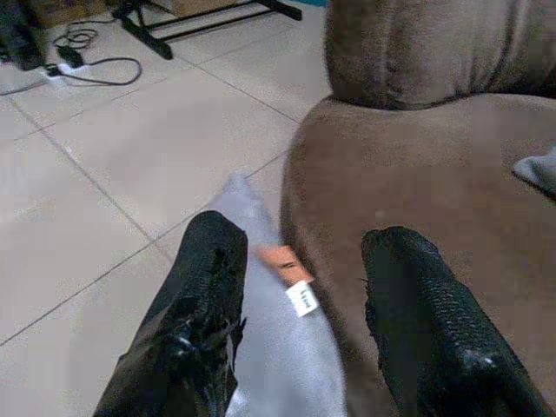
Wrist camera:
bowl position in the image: Not in frame
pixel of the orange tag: (283, 263)
